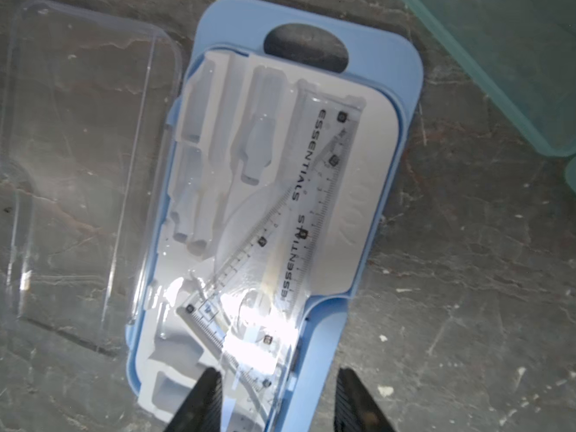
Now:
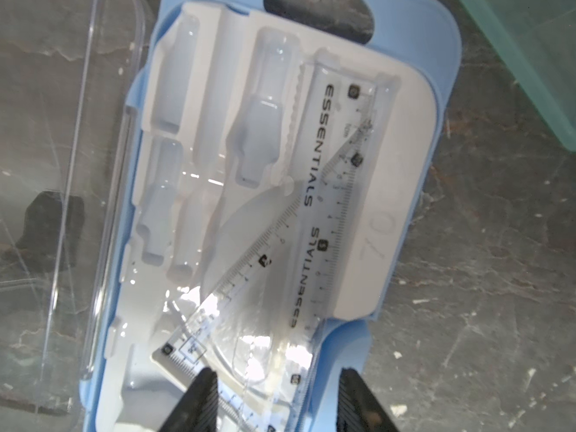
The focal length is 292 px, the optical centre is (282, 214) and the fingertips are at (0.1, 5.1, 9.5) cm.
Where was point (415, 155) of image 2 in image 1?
[381, 160]
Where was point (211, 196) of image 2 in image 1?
[221, 190]
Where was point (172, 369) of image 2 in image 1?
[192, 325]
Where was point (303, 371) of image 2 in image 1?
[292, 337]
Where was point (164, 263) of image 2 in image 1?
[187, 240]
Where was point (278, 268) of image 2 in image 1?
[272, 248]
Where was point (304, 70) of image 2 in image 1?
[289, 95]
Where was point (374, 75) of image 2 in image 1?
[343, 97]
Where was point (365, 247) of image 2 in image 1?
[338, 234]
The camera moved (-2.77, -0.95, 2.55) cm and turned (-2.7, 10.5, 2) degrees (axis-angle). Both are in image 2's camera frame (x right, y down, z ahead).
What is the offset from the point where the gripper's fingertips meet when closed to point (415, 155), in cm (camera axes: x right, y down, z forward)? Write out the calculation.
Same point in image 1: (381, 160)
Lens distortion: small
Without the rotation = (381, 160) rotated by (2.7, -10.5, -2) degrees = (323, 146)
Parallax in x = 323 - 415 = -92 px
Pixels from centre = 323 - 282 = 41 px
Depth = (focal length * move right - pixels from centre * move ahead) / parallax = (292 * (-2.77) - 41 * 2.55) / (-92) = (-808.84 - 104.55) / (-92) = -913.39 / (-92) = 9.9 cm
Right of the camera = (x - centre x) * depth / focal length = (415 - 282) * 9.9 / 292 = 4.5 cm
Down from the camera = (y - centre y) * depth / focal length = (155 - 214) * 9.9 / 292 = -2.0 cm
Offset = (right, down, depth) - fingertips = (4.5, -2.0, 9.9) - (0.1, 5.1, 9.5) = (4.4, -7.1, 0.4) cm
Between the fingers? no
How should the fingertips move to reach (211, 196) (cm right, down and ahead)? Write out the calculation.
Same point in image 1: (221, 190)
Lens distortion: small
Without the rotation = (221, 190) rotated by (2.7, -10.5, -2) degrees = (161, 177)
Parallax in x = 161 - 211 = -50 px
Pixels from centre = 161 - 282 = -121 px
Depth = (focal length * move right - pixels from centre * move ahead) / parallax = (292 * (-2.77) - (-121) * 2.55) / (-50) = (-808.84 - (-308.55)) / (-50) = -500.29 / (-50) = 10.0 cm
Right of the camera = (x - centre x) * depth / focal length = (211 - 282) * 10.0 / 292 = -2.4 cm
Down from the camera = (y - centre y) * depth / focal length = (196 - 214) * 10.0 / 292 = -0.6 cm
Offset = (right, down, depth) - fingertips = (-2.4, -0.6, 10.0) - (0.1, 5.1, 9.5) = (-2.5, -5.7, 0.5) cm
Between the fingers? no
